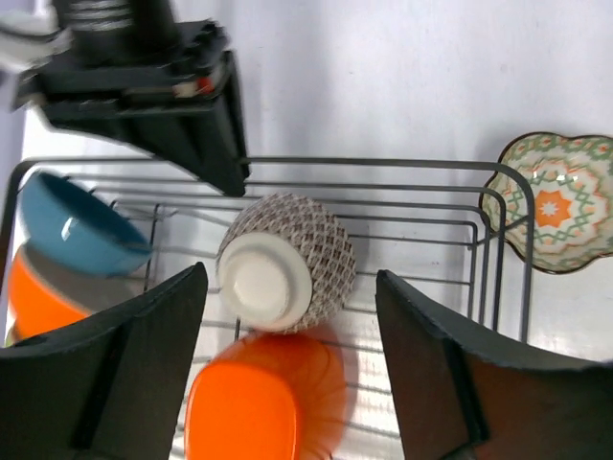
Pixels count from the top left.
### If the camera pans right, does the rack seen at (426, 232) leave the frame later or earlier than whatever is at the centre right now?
Later

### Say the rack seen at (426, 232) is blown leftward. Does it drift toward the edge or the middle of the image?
The middle

